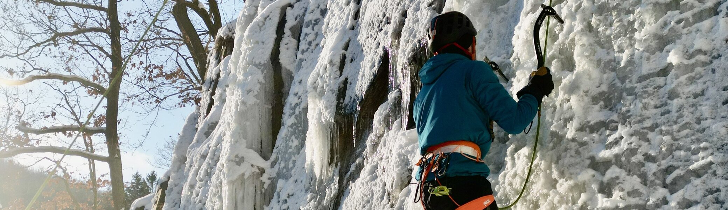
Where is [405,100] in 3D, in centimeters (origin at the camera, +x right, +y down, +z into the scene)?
(30, -3, 391)

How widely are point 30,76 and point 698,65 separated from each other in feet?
51.0

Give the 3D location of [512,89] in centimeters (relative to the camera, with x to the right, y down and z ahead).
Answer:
(80, -8, 291)

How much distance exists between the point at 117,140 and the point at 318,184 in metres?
10.8

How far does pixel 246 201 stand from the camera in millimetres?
5859

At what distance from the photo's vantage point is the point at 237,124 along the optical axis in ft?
20.2

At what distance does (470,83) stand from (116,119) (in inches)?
521

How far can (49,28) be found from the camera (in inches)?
552

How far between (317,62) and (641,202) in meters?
3.87

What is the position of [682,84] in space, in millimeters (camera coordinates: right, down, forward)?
(1273, -82, 2160)

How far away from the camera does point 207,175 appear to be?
6668mm

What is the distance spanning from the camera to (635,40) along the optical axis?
236 cm

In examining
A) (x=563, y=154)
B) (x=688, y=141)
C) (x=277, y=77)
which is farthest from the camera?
(x=277, y=77)

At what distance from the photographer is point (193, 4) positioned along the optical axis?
11242 mm

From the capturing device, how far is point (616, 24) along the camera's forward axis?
8.06 feet

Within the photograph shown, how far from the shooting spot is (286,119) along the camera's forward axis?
19.5 ft

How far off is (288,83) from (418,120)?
3.95 meters

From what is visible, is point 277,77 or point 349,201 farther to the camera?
point 277,77

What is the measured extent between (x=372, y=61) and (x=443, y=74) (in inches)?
86.3

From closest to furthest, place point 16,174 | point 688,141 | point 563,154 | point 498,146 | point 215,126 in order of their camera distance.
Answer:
point 688,141 < point 563,154 < point 498,146 < point 215,126 < point 16,174

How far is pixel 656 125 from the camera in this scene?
2.20 metres
